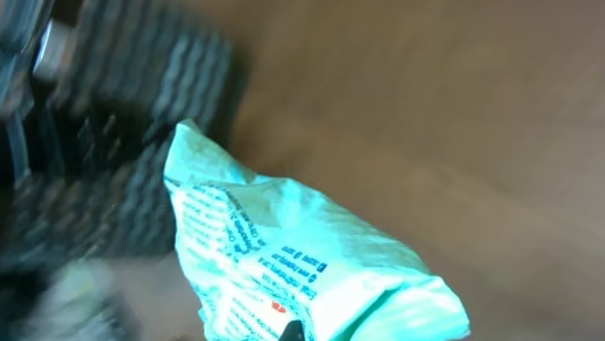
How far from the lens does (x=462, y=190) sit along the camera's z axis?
0.39 metres

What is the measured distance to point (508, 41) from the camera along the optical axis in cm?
39.3

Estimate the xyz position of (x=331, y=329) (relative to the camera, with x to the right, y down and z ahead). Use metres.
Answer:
(0.005, 0.028, 0.076)

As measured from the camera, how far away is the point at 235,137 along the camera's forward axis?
68.1 cm

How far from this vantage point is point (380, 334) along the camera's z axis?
7.6cm

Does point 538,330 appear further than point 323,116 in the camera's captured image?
No

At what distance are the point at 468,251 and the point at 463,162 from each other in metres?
0.08

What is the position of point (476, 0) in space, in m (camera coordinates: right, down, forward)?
(0.173, -0.168, 0.431)

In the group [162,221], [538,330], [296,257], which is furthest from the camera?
[162,221]

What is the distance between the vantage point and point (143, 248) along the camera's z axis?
634mm

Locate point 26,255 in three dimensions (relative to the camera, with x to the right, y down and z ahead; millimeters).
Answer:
(-315, 98, 525)

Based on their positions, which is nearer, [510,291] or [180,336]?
[510,291]

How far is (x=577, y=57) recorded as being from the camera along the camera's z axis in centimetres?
34.6

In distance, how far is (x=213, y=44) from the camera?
2.082 ft

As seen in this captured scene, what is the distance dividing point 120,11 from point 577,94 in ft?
1.61

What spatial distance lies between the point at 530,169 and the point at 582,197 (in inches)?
1.80

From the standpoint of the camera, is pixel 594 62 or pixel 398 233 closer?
pixel 594 62

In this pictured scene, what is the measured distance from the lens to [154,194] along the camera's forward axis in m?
0.62

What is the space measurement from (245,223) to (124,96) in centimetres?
50.7

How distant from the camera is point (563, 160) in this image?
33.3 centimetres

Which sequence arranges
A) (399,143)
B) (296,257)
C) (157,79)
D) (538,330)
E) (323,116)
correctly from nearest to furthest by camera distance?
(296,257), (538,330), (399,143), (323,116), (157,79)

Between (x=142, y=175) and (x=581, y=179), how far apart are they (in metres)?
0.51

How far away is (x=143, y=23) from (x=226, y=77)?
0.463ft
